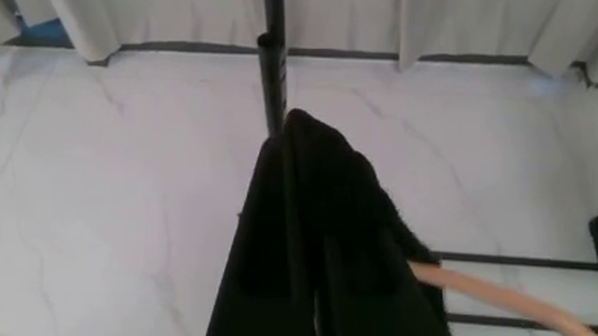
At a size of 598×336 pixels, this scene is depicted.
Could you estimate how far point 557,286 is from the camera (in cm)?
119.3

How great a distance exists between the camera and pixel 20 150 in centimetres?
136.3

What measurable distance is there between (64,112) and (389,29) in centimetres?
99.9

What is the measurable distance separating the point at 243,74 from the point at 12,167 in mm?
721

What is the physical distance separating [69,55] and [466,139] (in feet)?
4.10

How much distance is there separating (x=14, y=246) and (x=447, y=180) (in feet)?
3.72

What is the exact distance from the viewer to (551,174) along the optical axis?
4.404ft

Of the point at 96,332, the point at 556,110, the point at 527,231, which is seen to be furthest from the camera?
the point at 556,110

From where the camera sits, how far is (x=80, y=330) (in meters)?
1.11

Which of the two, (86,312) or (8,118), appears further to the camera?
(8,118)

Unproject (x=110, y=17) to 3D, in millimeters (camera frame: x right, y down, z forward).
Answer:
(-582, -464, 1476)

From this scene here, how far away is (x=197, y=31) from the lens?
1.53 meters

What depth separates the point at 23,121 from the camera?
141.8 centimetres

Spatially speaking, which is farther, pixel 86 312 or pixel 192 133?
pixel 192 133

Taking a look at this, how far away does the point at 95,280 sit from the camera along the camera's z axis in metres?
1.18

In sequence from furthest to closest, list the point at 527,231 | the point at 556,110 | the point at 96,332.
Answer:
the point at 556,110
the point at 527,231
the point at 96,332

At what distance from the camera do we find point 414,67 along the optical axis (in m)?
1.53

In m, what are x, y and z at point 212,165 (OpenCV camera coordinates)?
(-0.237, -0.006, 1.350)

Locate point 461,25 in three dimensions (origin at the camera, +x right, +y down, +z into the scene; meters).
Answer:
(0.463, -0.410, 1.452)

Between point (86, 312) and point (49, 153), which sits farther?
point (49, 153)

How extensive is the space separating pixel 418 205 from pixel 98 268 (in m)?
0.82

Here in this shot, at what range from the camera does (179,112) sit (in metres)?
1.44

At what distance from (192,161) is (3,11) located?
2.562 ft
